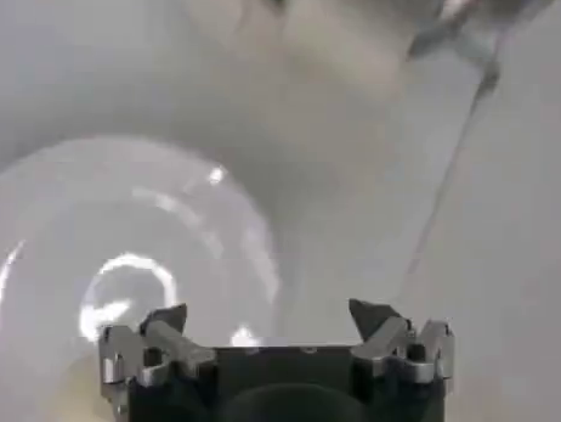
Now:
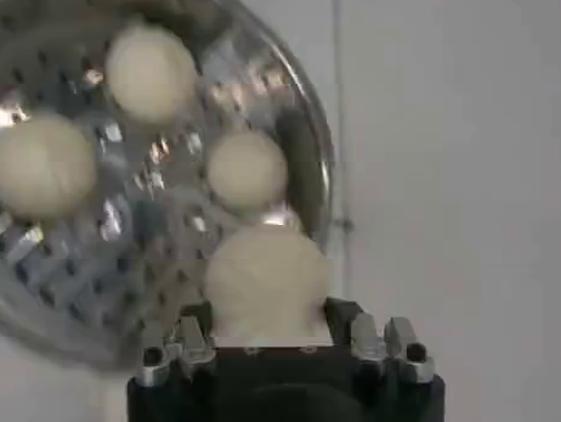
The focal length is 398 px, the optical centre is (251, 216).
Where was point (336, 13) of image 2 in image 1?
out of view
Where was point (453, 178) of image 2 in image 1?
out of view
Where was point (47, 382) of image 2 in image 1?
[150, 74]
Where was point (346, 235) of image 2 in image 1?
[479, 96]
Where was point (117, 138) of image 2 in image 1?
out of view
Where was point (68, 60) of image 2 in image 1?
out of view
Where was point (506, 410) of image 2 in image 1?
out of view
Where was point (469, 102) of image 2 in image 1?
out of view
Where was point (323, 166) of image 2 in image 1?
out of view
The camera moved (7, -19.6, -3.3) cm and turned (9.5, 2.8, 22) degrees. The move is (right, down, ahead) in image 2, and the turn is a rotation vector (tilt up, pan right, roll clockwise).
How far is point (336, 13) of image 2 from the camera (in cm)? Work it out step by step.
Match in image 1: out of view, so can't triangulate
Depth ~ 66.3 cm
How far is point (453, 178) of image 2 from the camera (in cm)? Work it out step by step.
Match in image 1: out of view, so can't triangulate
Depth ~ 43.6 cm
